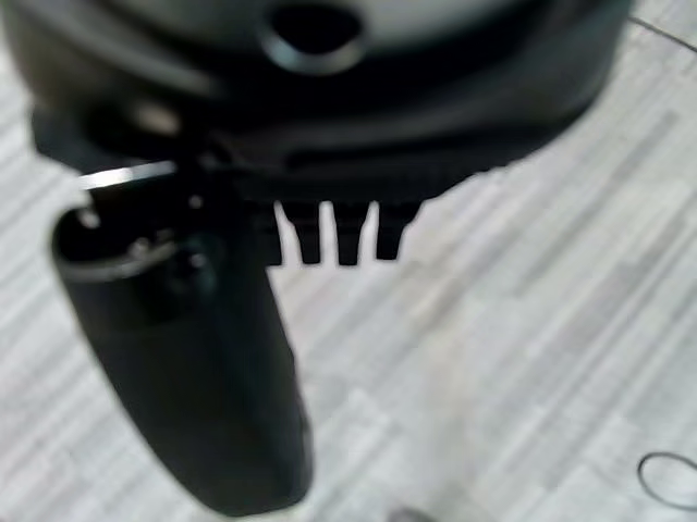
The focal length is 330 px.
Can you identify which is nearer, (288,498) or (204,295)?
(204,295)

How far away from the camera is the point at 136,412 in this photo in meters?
0.069

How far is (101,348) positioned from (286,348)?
0.038 meters

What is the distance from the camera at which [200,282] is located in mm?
60

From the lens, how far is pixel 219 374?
0.067 meters

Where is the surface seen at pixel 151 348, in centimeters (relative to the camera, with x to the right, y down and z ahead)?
(-3.6, 1.4, 6.1)

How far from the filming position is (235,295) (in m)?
0.066

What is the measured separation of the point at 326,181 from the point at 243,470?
73 millimetres

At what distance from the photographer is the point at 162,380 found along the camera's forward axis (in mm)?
64

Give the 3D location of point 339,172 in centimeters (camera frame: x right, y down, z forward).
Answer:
(-0.2, -2.0, 6.5)

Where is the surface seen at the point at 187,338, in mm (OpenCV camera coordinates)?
(-30, 12, 61)

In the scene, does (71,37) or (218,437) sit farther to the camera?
(218,437)

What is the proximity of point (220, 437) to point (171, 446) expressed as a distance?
1.1 centimetres

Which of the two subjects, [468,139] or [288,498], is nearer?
[468,139]

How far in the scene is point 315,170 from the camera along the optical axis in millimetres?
64

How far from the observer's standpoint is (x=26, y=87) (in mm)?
55

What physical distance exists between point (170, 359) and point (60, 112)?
0.046m

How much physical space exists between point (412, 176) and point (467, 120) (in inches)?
0.64

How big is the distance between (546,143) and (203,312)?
73mm

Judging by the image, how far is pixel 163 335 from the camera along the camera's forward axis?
0.196 feet

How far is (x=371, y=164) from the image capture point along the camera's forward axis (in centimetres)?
6.4
